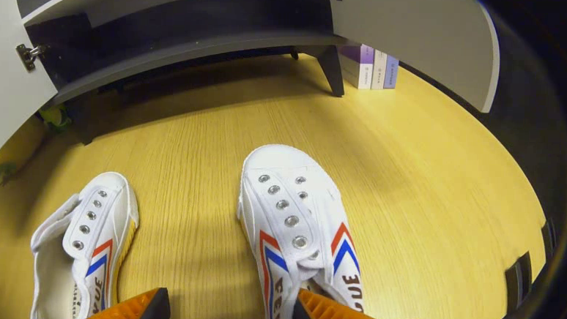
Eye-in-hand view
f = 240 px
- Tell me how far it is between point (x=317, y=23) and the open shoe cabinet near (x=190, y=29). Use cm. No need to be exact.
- Just about 29 cm.
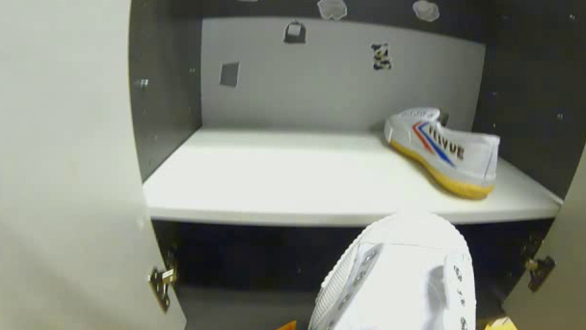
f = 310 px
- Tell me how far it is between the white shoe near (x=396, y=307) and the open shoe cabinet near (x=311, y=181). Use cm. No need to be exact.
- Just about 22 cm.
